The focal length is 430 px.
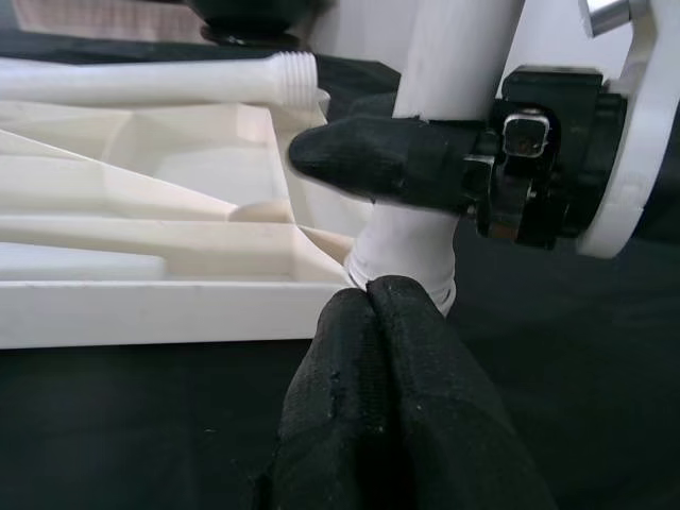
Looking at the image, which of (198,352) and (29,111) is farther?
(29,111)

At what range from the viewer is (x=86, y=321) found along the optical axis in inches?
6.98

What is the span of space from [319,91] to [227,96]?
81mm

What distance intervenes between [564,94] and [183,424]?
0.169m

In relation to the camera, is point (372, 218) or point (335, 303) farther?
point (372, 218)

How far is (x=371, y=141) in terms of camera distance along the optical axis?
5.42 inches

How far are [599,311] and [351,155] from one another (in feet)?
0.654

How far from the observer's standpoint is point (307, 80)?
14.59 inches

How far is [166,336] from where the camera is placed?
185 mm

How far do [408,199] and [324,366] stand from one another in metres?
0.089

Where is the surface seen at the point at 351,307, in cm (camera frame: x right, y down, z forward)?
(0.2, 1.1, 8.1)

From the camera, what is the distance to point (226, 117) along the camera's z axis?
0.359 m

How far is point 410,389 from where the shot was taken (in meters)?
0.060

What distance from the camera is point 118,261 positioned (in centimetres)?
18.2

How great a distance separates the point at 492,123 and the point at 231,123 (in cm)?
27.6

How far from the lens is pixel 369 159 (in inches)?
5.44

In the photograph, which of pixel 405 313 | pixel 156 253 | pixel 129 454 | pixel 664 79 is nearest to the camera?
pixel 405 313

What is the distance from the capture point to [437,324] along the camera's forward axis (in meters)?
0.075

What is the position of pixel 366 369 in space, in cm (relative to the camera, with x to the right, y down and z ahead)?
(0.3, 1.8, 6.4)

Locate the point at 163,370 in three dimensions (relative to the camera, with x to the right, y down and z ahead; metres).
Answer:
(-0.077, 0.051, 0.184)

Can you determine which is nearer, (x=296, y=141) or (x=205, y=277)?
(x=296, y=141)

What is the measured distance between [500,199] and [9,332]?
0.196 m

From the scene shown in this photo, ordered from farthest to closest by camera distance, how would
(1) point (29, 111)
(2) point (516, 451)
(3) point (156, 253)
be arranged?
(1) point (29, 111) > (3) point (156, 253) > (2) point (516, 451)
